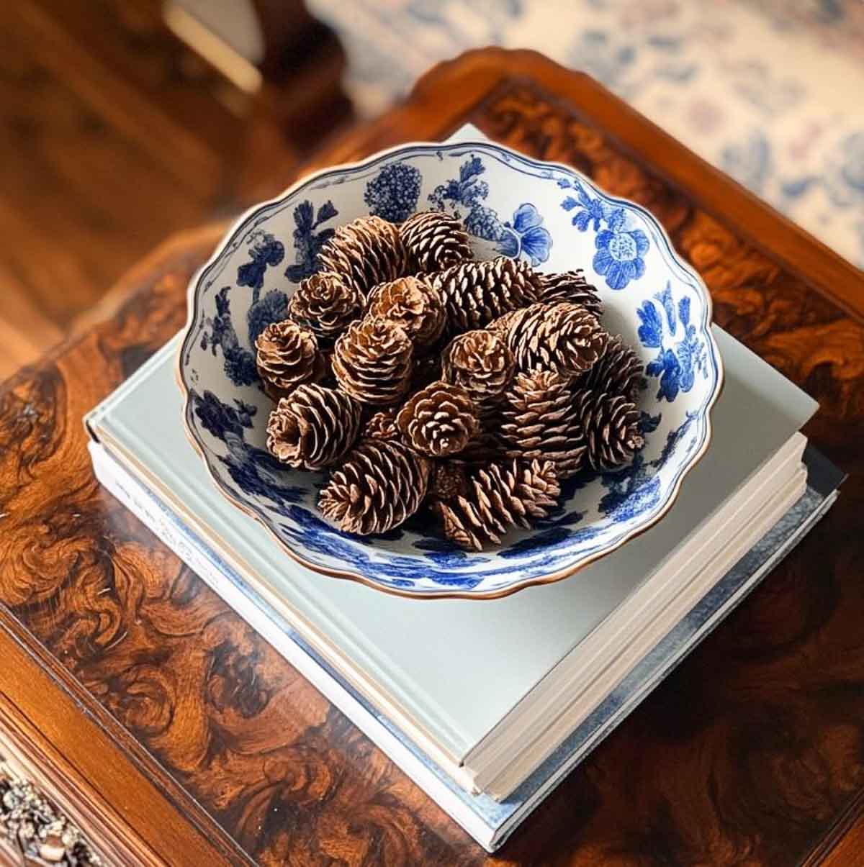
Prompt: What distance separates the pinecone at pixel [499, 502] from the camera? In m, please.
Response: 1.019 m

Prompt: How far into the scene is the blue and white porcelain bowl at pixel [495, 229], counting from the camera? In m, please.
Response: 1.118 m

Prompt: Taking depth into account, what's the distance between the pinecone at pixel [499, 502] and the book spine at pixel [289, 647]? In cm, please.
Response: 17.0 cm

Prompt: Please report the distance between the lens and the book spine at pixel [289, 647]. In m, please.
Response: 1.125 m

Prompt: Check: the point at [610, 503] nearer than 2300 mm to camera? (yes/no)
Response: yes

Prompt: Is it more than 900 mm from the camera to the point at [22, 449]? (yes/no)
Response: yes

